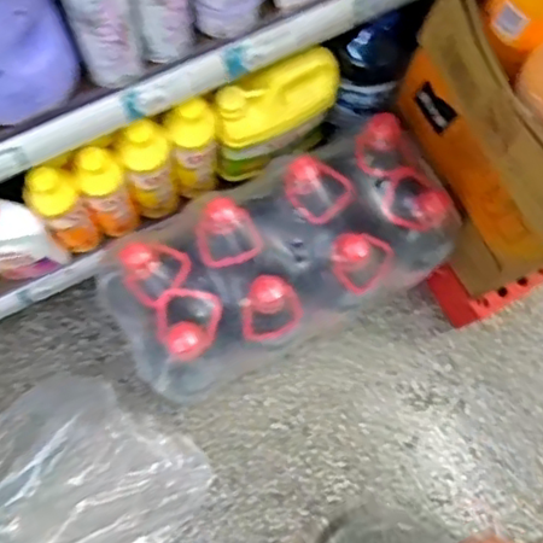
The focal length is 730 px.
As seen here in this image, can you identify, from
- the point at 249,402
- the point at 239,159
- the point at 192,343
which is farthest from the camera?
the point at 249,402

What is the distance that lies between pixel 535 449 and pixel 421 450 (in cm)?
16.5

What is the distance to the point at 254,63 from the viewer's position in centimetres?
73.0

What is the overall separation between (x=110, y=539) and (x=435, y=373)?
1.733ft

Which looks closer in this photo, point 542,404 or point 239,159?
point 239,159

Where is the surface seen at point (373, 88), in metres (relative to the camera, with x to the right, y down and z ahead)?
(0.123, -0.222, 0.897)

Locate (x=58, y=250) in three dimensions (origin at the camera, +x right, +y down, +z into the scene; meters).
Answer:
(-0.270, -0.027, 0.911)

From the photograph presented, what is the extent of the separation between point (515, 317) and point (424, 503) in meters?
0.310

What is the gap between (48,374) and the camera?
3.507 ft

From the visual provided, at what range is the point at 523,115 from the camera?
2.140ft

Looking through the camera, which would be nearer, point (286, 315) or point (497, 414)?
point (286, 315)

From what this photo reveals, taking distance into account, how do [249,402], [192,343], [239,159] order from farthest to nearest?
[249,402] → [239,159] → [192,343]

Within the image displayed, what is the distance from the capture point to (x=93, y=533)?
909 millimetres

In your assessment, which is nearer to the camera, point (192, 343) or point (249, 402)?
point (192, 343)

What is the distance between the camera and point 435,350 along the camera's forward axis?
1.134 metres

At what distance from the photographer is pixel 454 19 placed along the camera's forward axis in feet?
2.259

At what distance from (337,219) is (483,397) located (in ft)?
1.472

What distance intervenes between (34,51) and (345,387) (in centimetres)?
69.3

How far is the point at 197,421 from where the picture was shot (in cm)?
107.4

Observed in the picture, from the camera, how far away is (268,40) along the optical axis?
714 mm

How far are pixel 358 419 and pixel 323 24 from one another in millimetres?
593

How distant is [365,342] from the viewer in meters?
1.122

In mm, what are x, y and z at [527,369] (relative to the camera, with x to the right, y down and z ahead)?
(379, 146, 1130)
